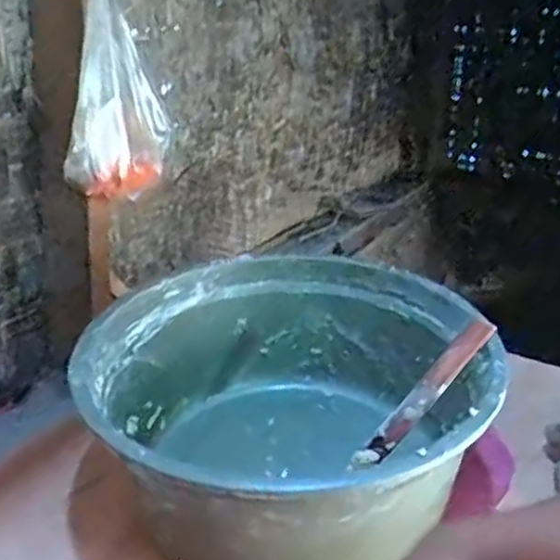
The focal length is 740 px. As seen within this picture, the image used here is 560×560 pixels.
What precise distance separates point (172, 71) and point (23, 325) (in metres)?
0.483

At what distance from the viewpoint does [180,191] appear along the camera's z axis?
4.463 ft

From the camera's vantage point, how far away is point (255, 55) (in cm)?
143.0

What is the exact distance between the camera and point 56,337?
1.150 meters

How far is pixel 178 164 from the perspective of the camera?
1.335 metres

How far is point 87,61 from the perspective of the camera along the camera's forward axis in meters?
0.942

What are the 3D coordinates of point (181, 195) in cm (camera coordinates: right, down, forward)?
(-18.0, -15.5, 136.2)

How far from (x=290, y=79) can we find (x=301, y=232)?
0.366 meters

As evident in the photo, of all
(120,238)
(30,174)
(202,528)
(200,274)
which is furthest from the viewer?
(120,238)

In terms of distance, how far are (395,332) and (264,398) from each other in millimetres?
185

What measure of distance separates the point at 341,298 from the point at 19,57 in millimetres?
531

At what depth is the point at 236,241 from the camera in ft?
4.751

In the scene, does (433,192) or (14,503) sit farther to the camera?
(433,192)

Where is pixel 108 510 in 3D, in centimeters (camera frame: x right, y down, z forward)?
(-16.0, 21.5, 69.9)

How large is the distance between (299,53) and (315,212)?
0.381 metres

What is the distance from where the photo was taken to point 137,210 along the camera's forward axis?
126.6 centimetres

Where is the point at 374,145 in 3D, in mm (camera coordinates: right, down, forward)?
(268, -384, 2100)

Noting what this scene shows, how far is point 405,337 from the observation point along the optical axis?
886mm

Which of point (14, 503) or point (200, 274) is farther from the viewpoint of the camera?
point (200, 274)

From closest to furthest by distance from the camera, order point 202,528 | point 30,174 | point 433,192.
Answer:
1. point 202,528
2. point 30,174
3. point 433,192

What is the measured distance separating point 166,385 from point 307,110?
939 millimetres

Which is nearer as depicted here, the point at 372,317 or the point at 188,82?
the point at 372,317

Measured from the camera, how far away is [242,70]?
1406 millimetres
